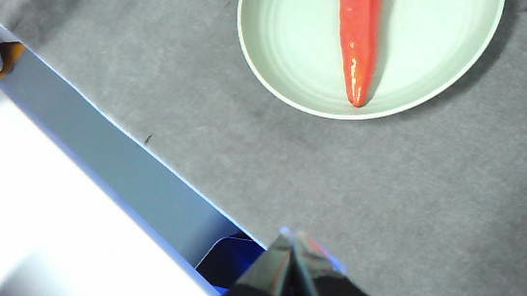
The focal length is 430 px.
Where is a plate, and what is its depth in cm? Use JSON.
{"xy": [439, 17], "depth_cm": 32.6}
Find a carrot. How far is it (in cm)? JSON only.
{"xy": [360, 9], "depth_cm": 31.5}
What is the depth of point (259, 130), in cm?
34.7
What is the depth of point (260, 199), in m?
0.33
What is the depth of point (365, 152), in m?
0.32
